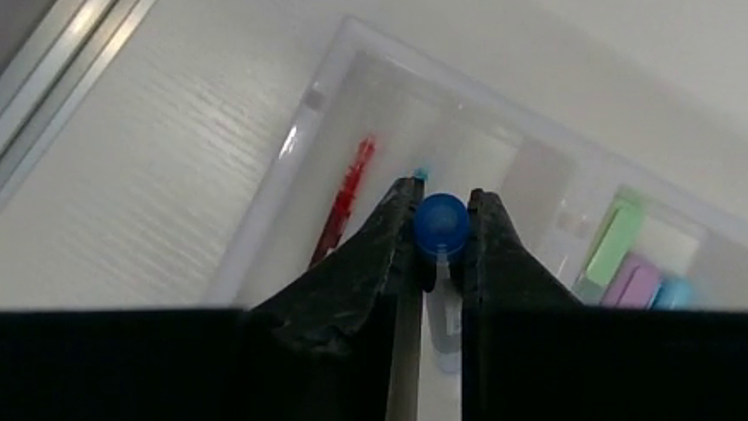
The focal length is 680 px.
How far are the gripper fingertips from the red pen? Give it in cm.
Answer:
Roughly 18.7 centimetres
